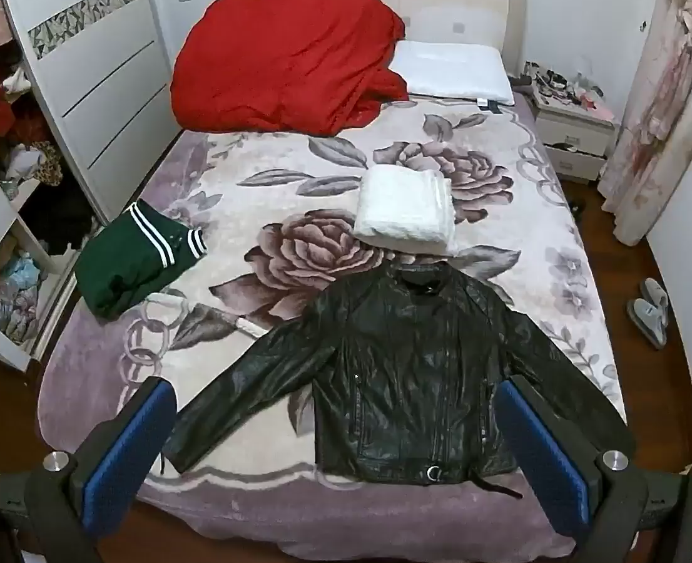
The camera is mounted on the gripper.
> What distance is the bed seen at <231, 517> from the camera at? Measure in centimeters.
58.3
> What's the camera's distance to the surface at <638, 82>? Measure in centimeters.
124.7
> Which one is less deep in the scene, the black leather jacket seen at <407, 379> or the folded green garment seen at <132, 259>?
black leather jacket
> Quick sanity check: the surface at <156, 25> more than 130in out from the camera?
no
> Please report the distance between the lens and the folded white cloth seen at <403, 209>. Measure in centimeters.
88.9
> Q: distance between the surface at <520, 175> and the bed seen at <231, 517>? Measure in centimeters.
122.1
